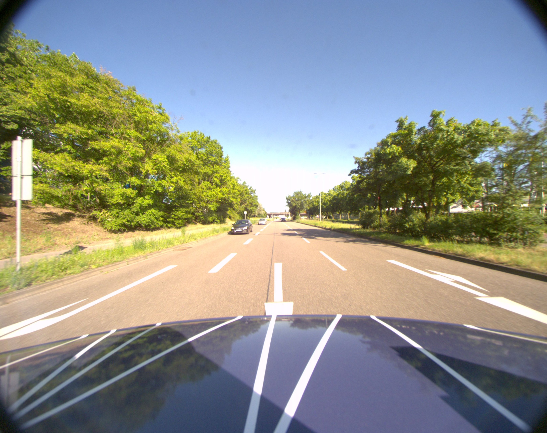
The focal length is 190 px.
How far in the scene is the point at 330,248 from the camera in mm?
9474

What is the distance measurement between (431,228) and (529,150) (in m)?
3.97

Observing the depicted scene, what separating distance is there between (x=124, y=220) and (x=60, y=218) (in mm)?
3251

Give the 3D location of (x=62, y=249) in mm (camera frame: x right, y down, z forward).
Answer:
(-9664, 1401, 8759)

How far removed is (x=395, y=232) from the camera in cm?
1280

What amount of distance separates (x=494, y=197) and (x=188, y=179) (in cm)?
2222

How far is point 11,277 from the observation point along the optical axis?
4291 mm

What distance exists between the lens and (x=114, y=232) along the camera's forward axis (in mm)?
13366

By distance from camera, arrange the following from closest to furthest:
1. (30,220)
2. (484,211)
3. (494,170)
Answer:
(494,170) < (484,211) < (30,220)

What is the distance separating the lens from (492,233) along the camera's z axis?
6887mm

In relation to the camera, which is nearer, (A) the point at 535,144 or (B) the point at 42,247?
(A) the point at 535,144

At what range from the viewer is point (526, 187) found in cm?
642

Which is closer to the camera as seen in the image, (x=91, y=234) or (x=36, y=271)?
(x=36, y=271)

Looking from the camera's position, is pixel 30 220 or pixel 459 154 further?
pixel 30 220

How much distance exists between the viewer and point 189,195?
70.8ft

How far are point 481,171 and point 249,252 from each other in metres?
9.80

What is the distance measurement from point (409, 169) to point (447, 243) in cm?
353

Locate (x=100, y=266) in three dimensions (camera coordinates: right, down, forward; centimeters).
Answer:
(-567, 154, 626)

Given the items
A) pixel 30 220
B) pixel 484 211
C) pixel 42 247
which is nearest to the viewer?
pixel 484 211

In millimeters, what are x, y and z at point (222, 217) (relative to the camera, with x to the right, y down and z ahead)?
(-9416, -226, 34906)

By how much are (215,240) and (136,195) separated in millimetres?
7195

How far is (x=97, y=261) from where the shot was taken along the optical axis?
21.4 feet

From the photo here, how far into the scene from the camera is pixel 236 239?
15.6m
